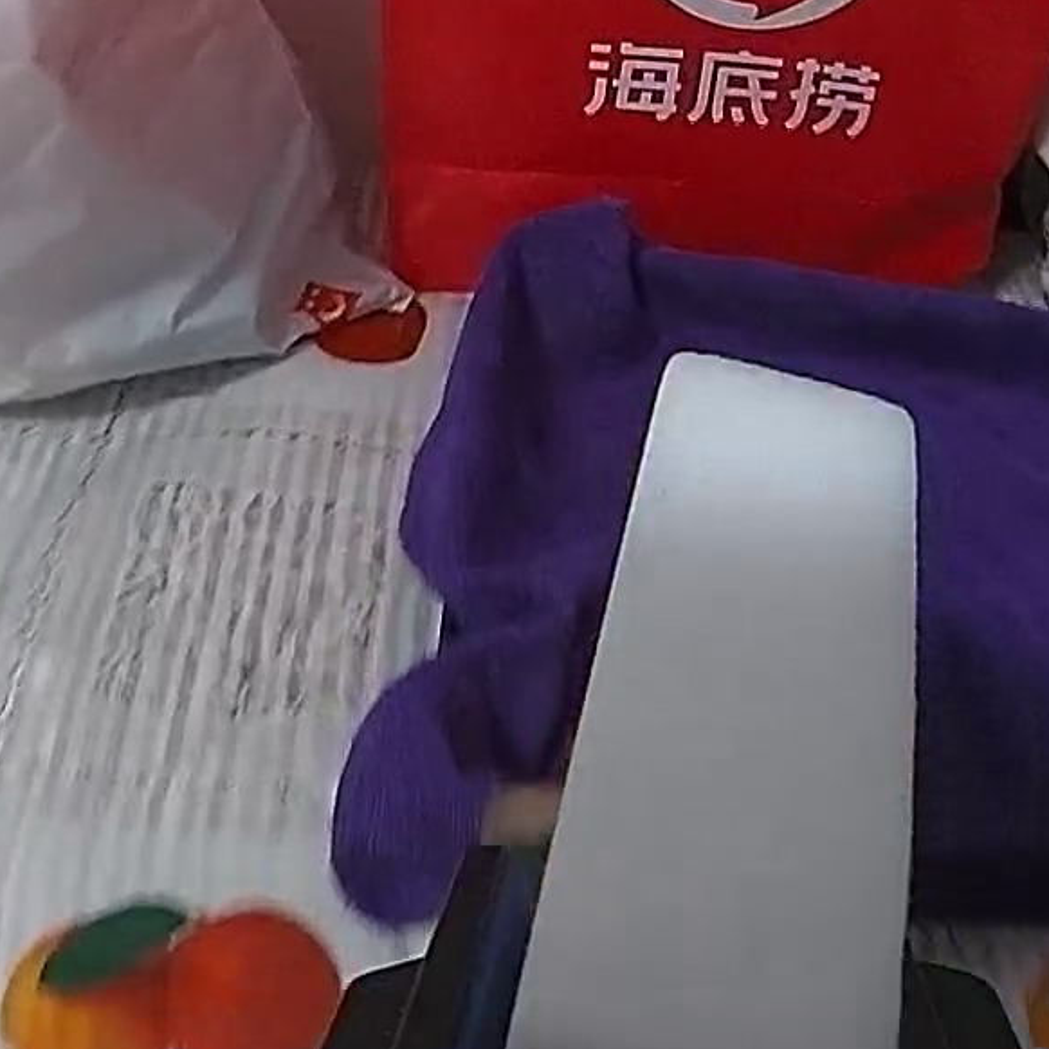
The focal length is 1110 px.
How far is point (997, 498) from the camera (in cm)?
35.5
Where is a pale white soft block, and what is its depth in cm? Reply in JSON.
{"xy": [707, 1010], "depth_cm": 7.6}
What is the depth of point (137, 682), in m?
0.27
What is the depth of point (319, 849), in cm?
24.9
